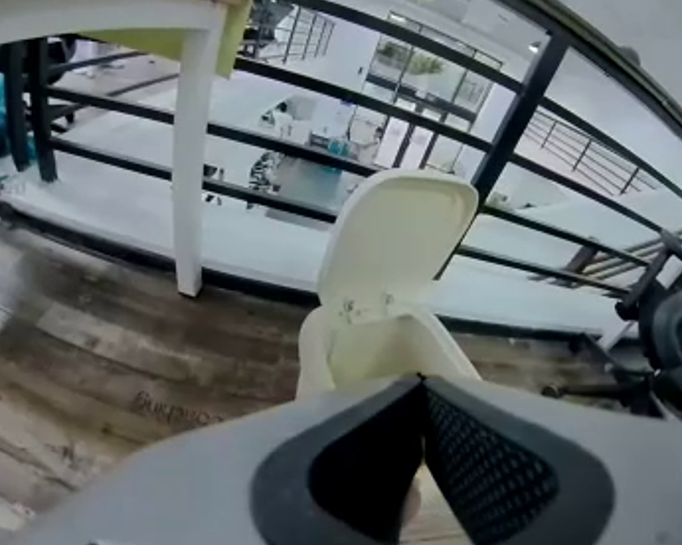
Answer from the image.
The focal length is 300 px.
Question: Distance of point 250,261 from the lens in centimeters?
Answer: That's 88.5 cm.

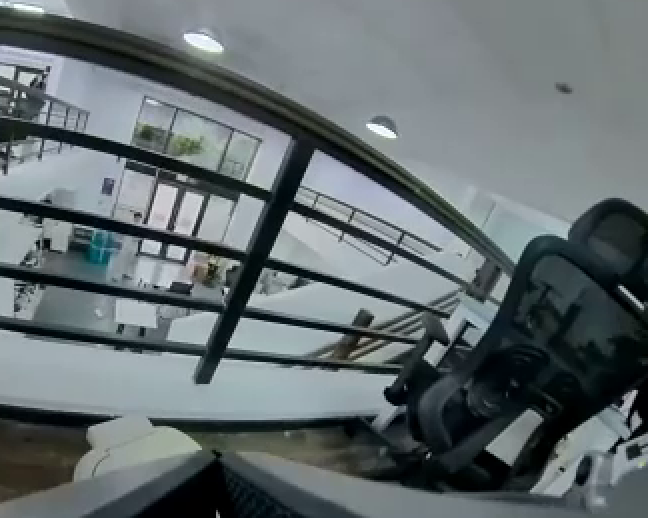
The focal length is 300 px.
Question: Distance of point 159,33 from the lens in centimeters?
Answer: That's 398.3 cm.

